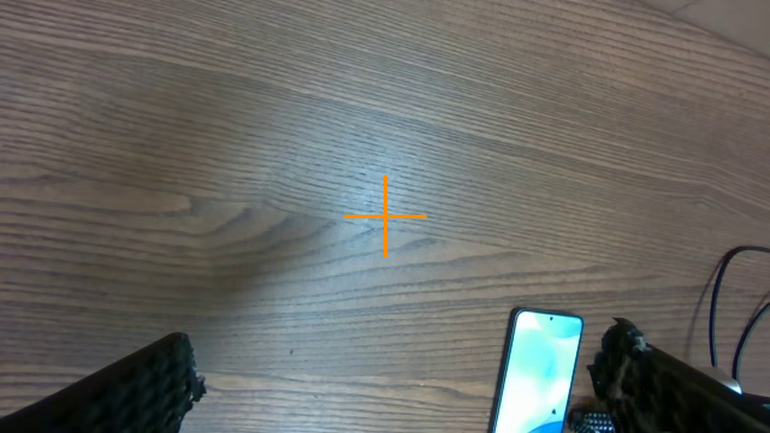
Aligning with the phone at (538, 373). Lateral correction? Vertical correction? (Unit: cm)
To aim the arm at the phone at (538, 373), jog it 13.8 cm to the right and 21.0 cm down.
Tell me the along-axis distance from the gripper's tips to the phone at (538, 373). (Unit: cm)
Only counting the approach direction, the phone at (538, 373) is forward of the fingertip plane by 18.4 cm.
